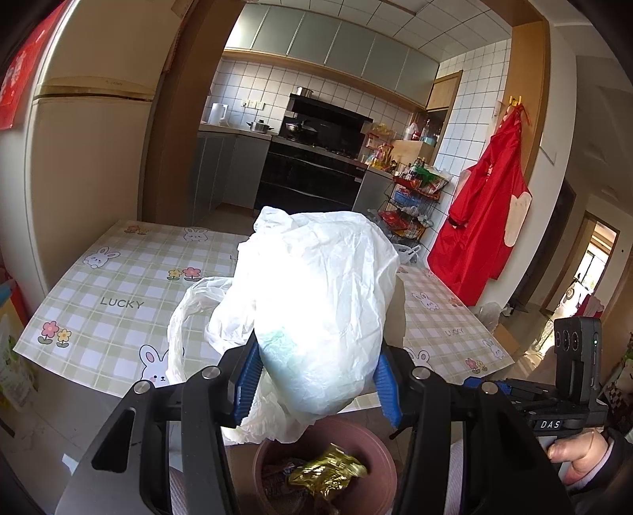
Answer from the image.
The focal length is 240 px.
Give a pixel on a white plastic bag, and its distance along the optical axis in cm. It may not be in the frame, in which case answer "not visible".
=> (317, 301), 9.6 centimetres
Which is at less depth: the spot at (123, 235) or the spot at (351, 141)? Reply in plain English.
=> Comparing the spot at (123, 235) with the spot at (351, 141), the nearer to the camera is the spot at (123, 235).
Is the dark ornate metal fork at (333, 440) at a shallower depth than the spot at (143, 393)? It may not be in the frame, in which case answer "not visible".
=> not visible
